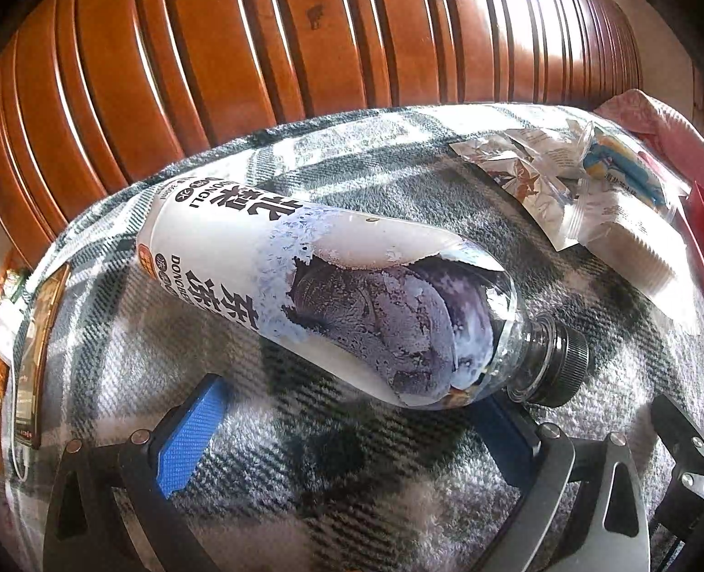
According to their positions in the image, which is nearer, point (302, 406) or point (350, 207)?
point (302, 406)

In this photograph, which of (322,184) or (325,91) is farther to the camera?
(325,91)

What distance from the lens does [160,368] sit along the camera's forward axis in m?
0.15

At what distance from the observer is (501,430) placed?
80mm

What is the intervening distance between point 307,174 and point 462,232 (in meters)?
0.17

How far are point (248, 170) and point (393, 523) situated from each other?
36.7 cm

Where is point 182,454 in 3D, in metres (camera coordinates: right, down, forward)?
(-0.057, 0.057, 0.070)

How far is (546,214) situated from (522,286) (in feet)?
0.26

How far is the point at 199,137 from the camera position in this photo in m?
0.34

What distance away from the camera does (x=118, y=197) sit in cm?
31.0

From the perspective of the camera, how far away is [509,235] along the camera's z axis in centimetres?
19.5

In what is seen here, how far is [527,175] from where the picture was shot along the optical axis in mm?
207

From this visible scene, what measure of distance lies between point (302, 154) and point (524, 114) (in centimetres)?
40.7

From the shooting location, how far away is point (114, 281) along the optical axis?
20.8 cm

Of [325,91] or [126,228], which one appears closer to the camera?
[126,228]

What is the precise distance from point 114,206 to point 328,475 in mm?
456

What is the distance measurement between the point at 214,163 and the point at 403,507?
43.7 cm

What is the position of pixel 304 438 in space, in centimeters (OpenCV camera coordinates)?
(-2.3, 7.6, 12.3)

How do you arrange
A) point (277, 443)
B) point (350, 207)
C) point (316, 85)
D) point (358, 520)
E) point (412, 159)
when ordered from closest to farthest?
point (358, 520)
point (277, 443)
point (350, 207)
point (412, 159)
point (316, 85)

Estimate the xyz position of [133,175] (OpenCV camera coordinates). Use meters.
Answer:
(-0.343, -0.177, 0.318)

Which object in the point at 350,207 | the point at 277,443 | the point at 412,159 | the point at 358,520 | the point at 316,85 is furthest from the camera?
the point at 316,85

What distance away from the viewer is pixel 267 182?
0.28 m

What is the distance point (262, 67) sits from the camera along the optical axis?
0.989 feet
